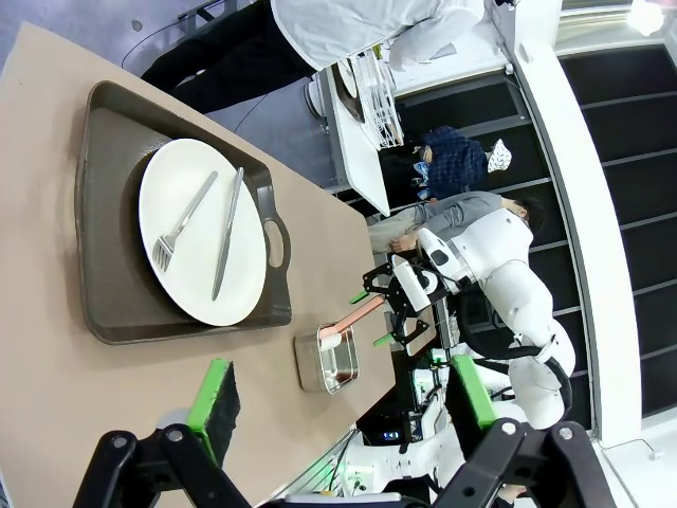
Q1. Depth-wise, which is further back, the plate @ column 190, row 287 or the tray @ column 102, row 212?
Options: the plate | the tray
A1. the plate

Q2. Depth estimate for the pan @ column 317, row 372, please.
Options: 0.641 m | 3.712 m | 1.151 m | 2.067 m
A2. 0.641 m

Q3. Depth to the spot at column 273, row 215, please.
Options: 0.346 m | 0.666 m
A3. 0.666 m

